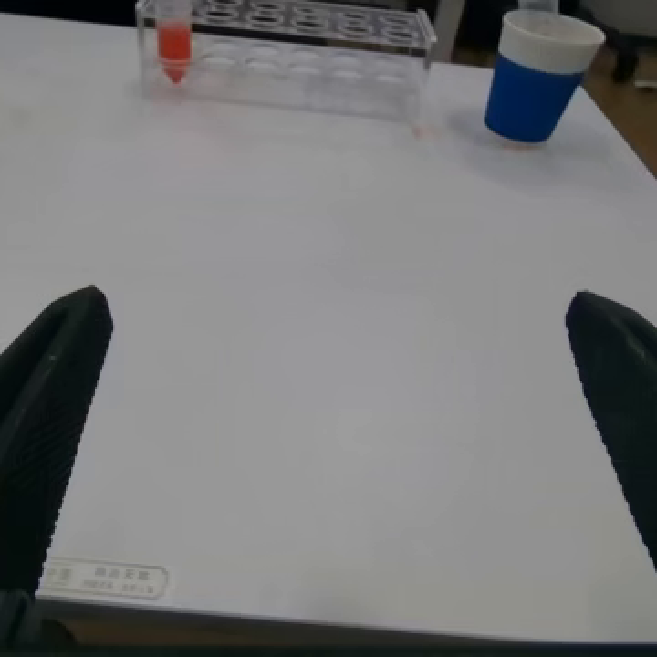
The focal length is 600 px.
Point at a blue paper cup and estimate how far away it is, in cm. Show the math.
Position in the image: (548, 44)
Edge pixels: (496, 69), (578, 85)
Span in the image = √((578 - 496)² + (85 - 69)²) = 84 px
Real span ≈ 6.5 cm
Depth = focal length × real span / span in the image = 600 × 6.5 / 84 = 46.4 cm
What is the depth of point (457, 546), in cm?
23.9
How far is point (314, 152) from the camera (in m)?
0.46
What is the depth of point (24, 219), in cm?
36.6
